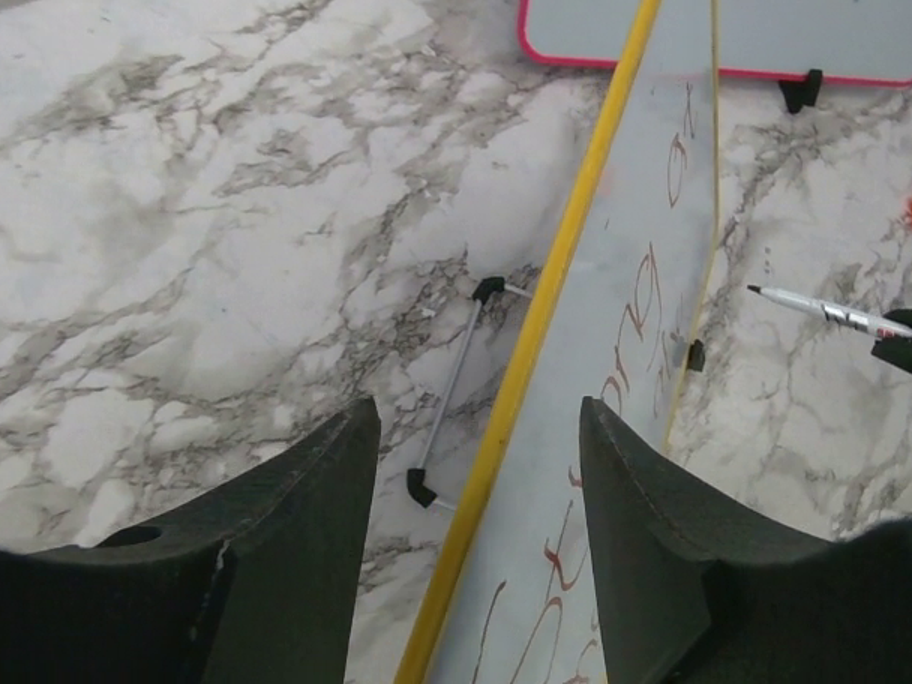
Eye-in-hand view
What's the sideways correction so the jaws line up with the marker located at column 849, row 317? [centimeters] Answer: right by 18.3cm
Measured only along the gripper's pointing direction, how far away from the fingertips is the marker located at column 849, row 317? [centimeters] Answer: about 13.6cm
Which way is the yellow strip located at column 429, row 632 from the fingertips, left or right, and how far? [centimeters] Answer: left by 1.2cm
